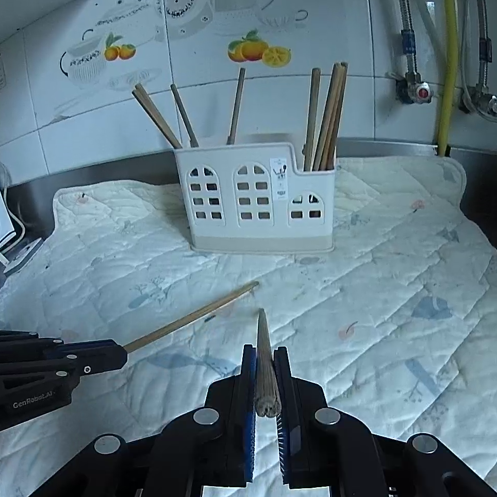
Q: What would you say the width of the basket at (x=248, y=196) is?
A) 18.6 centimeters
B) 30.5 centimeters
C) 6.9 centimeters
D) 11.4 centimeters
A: A) 18.6 centimeters
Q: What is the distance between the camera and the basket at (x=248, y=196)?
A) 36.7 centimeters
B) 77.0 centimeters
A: A) 36.7 centimeters
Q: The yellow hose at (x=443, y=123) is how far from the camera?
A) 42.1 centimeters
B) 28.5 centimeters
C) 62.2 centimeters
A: A) 42.1 centimeters
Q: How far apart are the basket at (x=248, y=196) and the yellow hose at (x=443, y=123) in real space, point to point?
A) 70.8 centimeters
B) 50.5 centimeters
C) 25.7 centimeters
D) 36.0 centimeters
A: D) 36.0 centimeters
